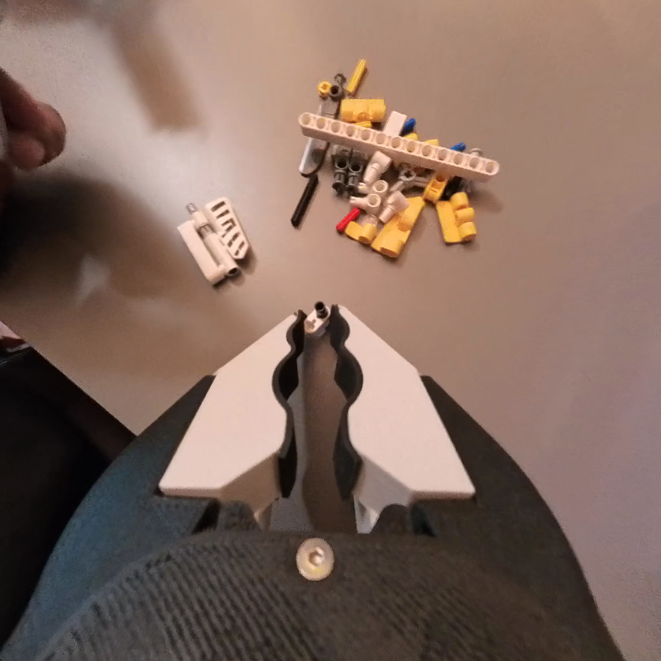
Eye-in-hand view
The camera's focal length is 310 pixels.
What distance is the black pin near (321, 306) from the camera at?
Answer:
Around 15.9 centimetres
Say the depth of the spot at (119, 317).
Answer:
Around 16.5 centimetres
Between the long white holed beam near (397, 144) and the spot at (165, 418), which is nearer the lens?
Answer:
The spot at (165, 418)
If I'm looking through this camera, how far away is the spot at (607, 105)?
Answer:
Around 18.6 centimetres
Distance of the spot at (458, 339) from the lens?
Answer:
Around 15.9 centimetres
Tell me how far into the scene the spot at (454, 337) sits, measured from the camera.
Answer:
Around 15.9 centimetres
